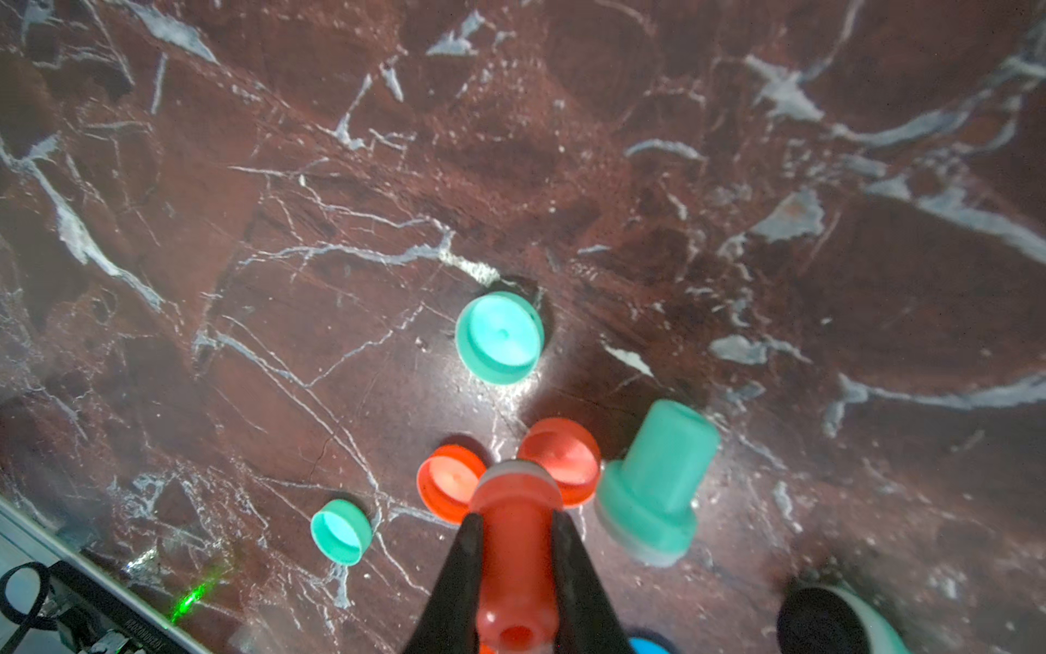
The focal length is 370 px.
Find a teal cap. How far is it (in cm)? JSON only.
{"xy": [499, 337], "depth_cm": 11.5}
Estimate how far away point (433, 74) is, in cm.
10.1
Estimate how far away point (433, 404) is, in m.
0.132
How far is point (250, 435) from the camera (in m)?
0.171
